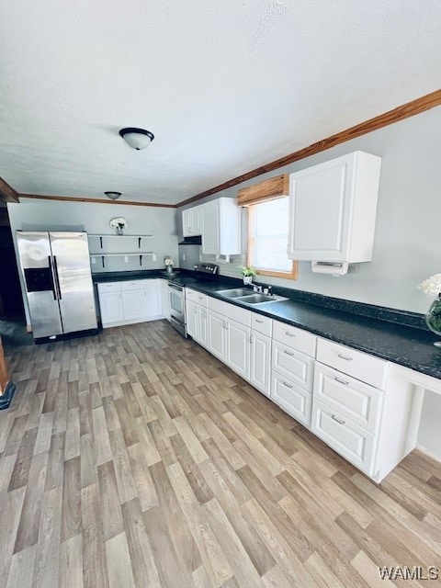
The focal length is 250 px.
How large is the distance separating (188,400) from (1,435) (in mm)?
1552

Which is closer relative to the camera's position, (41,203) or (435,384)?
(435,384)

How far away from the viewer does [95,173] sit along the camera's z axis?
3.13 m

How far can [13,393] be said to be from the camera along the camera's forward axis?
8.48 ft

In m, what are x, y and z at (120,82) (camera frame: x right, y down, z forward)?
(-0.57, -1.20, 1.41)

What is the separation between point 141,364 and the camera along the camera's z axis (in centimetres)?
323

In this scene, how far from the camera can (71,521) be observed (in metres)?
1.38

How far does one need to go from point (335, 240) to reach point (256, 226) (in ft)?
5.05

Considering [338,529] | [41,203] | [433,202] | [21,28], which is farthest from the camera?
[41,203]

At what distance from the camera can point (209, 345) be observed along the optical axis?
3.34 meters

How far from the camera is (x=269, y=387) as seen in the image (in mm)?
2316

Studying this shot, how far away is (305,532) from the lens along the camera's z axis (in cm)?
132

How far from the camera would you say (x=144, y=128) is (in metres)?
1.97

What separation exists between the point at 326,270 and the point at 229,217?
170 cm

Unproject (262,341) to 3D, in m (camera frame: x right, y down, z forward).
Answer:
(0.40, 0.45, 2.35)

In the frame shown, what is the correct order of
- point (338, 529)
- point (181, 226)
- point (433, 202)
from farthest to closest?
point (181, 226)
point (433, 202)
point (338, 529)

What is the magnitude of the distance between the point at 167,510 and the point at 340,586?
0.90 meters

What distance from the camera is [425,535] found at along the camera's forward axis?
4.30ft

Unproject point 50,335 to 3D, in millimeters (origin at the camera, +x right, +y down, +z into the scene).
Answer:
(-2725, 668, 3971)

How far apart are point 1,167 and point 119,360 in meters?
2.67

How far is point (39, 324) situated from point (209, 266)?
283 centimetres

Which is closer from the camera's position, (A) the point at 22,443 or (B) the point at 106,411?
(A) the point at 22,443

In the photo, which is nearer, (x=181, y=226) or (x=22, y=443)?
(x=22, y=443)
